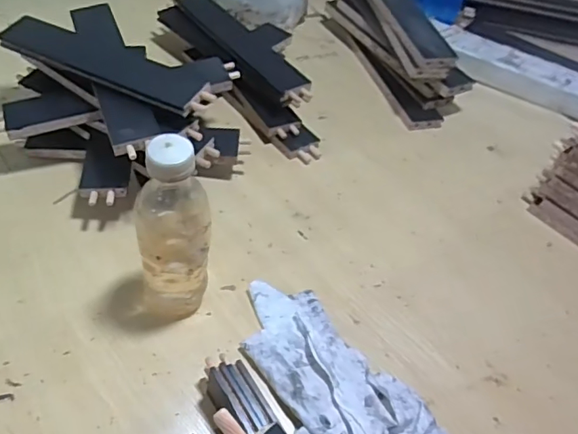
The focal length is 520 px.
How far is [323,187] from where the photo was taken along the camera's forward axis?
2.416 ft

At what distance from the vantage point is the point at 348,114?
33.72 inches

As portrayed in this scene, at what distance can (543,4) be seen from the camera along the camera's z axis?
3.960ft

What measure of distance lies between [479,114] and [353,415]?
599 millimetres

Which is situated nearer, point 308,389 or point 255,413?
point 255,413

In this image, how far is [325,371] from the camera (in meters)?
0.522

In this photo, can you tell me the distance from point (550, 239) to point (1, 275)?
69.2cm

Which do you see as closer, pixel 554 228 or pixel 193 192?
pixel 193 192

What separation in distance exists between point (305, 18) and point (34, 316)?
2.503 ft

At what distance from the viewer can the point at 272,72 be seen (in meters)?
0.790

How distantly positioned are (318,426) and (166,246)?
0.721ft

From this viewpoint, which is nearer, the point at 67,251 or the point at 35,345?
the point at 35,345

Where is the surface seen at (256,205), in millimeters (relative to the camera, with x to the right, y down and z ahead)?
(-46, -12, 688)

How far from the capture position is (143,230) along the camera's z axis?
1.530 ft

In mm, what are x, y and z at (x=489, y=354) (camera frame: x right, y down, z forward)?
(219, 155, 602)

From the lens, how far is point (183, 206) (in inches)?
17.92

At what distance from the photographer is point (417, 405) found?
20.34 inches

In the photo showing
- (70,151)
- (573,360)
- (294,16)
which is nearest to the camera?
(573,360)

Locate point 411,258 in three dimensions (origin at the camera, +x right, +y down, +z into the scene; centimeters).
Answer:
(14.8, 5.5, 67.6)

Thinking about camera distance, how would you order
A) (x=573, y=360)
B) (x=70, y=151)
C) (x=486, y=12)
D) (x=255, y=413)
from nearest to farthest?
1. (x=255, y=413)
2. (x=573, y=360)
3. (x=70, y=151)
4. (x=486, y=12)

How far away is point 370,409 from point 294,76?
1.595ft

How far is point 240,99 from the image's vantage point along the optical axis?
31.40 inches

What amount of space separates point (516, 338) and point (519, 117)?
437 mm
